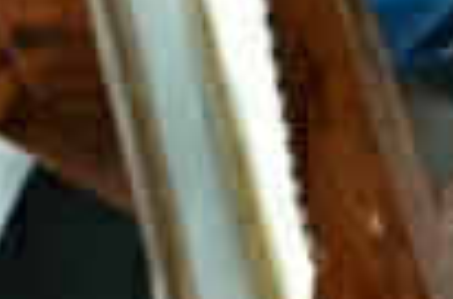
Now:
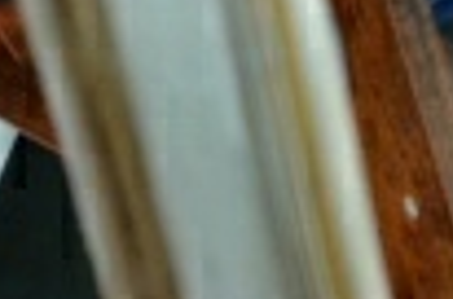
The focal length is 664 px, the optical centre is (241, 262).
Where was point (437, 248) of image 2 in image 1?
[396, 256]
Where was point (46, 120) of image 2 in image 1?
[61, 151]
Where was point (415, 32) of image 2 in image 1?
[375, 78]
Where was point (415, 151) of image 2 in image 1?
[377, 175]
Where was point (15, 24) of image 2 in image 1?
[38, 67]
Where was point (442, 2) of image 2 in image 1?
[411, 52]
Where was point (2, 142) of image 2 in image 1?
[17, 173]
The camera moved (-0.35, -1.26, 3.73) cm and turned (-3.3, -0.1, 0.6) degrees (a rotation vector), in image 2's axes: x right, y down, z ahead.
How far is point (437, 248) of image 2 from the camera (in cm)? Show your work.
Same point in image 1: (396, 256)
Lens distortion: small
Corrected for the turn = (396, 256) rotated by (3.3, 0.1, -0.6) degrees = (397, 216)
Shift in x = 397 − 437 = -40 px
Pixels from centre = 397 − 241 = 156 px
Depth = (focal length × move right − pixels from centre × move ahead) / shift = (664 × (-0.35) − 156 × 3.73) / (-40) = (-232.4 − 581.88) / (-40) = -814.28 / (-40) = 20.4 cm
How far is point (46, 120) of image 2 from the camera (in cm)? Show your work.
Same point in image 1: (61, 151)
Lens distortion: small
Corrected for the turn = (61, 151) rotated by (3.3, 0.1, -0.6) degrees = (59, 113)
Shift in x = 59 − 46 = 13 px
Pixels from centre = 59 − 241 = -182 px
Depth = (focal length × move right − pixels from centre × move ahead) / shift = (664 × (-0.35) − (-182) × 3.73) / 13 = (-232.4 − (-678.86)) / 13 = 446.46 / 13 = 34.3 cm
